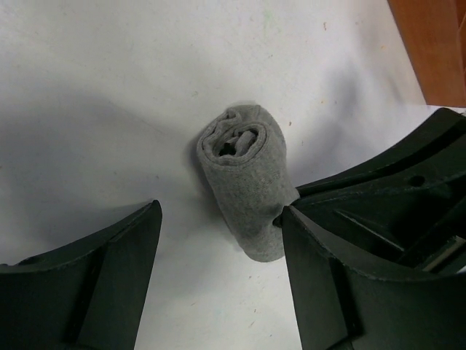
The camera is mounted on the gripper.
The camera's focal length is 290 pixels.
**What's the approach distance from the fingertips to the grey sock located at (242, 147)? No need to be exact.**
1 inch.

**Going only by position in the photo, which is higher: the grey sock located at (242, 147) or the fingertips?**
In the photo, the grey sock located at (242, 147) appears higher than the fingertips.

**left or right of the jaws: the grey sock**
Right.

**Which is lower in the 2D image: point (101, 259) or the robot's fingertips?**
Point (101, 259) is lower in the 2D image.

